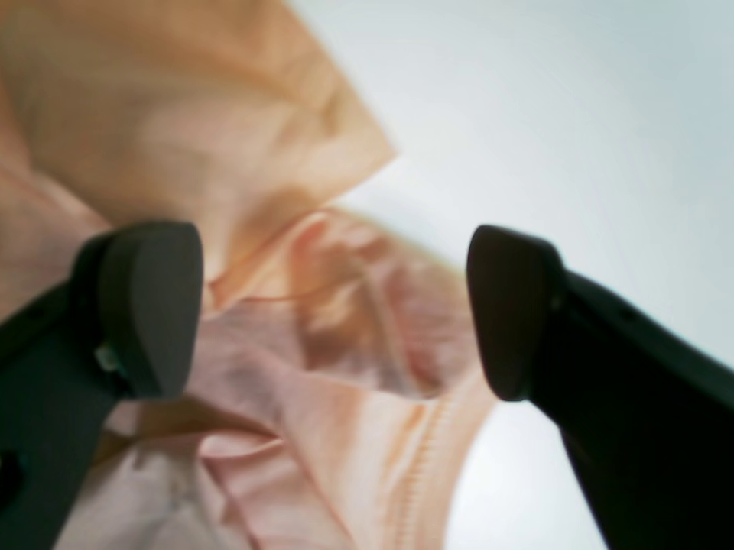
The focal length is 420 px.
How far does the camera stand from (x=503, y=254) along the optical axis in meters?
0.088

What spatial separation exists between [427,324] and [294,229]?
0.067m

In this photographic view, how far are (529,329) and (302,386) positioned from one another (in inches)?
5.05

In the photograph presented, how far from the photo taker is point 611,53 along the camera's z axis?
0.665 feet

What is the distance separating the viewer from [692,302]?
231mm

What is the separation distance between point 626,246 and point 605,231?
0.049 feet

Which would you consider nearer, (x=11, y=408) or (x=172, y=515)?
(x=11, y=408)

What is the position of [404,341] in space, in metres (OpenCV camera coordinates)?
(0.015, 0.027, 0.171)

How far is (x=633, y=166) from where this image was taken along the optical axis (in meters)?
0.212

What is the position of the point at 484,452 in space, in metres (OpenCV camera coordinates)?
(0.058, 0.089, 0.214)

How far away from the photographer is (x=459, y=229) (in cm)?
19.5

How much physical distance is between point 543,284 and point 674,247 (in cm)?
19.4

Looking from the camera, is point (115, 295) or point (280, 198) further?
point (280, 198)

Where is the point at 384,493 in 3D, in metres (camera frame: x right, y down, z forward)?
(0.008, 0.105, 0.202)

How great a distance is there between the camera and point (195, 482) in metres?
0.179

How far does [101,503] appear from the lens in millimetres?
171

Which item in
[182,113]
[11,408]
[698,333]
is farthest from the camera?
[698,333]

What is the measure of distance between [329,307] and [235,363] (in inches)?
1.98

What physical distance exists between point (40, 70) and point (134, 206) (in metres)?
0.058

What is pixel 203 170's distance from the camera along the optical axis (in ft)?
0.496

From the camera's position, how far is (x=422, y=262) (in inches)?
7.41

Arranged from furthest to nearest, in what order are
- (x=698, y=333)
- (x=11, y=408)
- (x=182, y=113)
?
1. (x=698, y=333)
2. (x=182, y=113)
3. (x=11, y=408)

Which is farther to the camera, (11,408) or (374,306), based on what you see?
(374,306)
